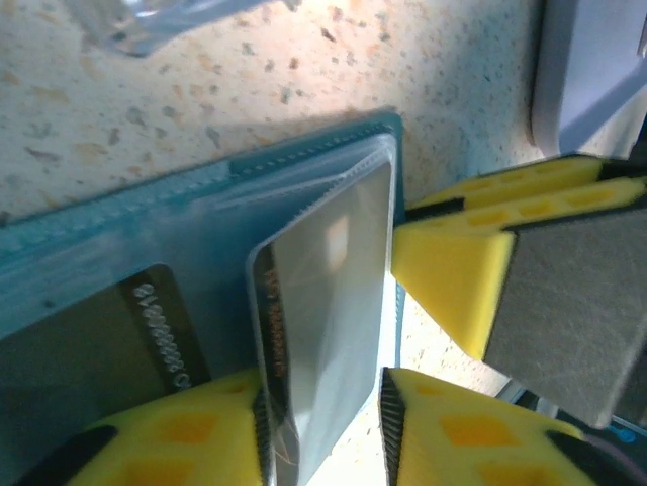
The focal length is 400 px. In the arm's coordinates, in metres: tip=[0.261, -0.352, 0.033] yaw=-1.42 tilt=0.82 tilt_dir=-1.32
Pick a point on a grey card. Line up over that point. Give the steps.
Grey card: at (329, 305)
Going straight down, the gripper lands at: (312, 376)
Offset right in the picture ≈ 0.007 m
Offset up in the picture ≈ 0.016 m
Picture right, in the arm's axes = (cos(yaw), sin(yaw)) = (cos(-1.42), sin(-1.42)) = (0.150, -0.989)
Picture up, in the arm's axes = (-sin(yaw), cos(yaw)) = (0.989, 0.150)
Move = offset right * picture right + offset up * picture up = 0.007 * (0.150, -0.989) + 0.016 * (0.989, 0.150) = (0.017, -0.005) m
Target = tip + move = (0.261, -0.352) + (0.017, -0.005) = (0.278, -0.357) m
Distance to move = sqrt(0.017^2 + (-0.005)^2) = 0.018 m
Lined up already (within 0.02 m)? 0.018 < 0.02, so yes
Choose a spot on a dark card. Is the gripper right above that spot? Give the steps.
Dark card: at (112, 349)
Going straight down, the gripper lands at: (312, 376)
Offset right in the picture ≈ -0.038 m
Offset up in the picture ≈ 0.023 m
Picture right, in the arm's axes = (cos(yaw), sin(yaw)) = (cos(-1.42), sin(-1.42)) = (0.150, -0.989)
Picture up, in the arm's axes = (-sin(yaw), cos(yaw)) = (0.989, 0.150)
Move = offset right * picture right + offset up * picture up = -0.038 * (0.150, -0.989) + 0.023 * (0.989, 0.150) = (0.017, 0.041) m
Target = tip + move = (0.261, -0.352) + (0.017, 0.041) = (0.278, -0.311) m
Distance to move = sqrt(0.017^2 + 0.041^2) = 0.044 m
Lined up (within 0.02 m)? 0.044 >= 0.02, so no
